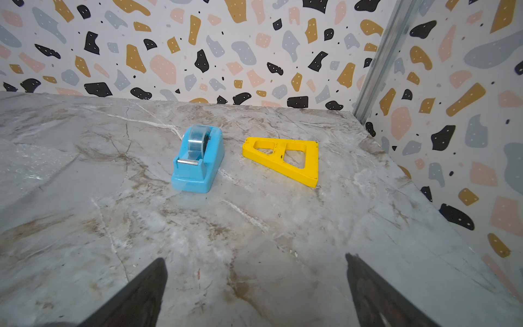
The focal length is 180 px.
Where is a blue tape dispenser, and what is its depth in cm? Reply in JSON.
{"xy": [197, 161], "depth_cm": 22.3}
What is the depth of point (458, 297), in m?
0.18
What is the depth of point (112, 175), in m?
0.25
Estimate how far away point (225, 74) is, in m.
0.43
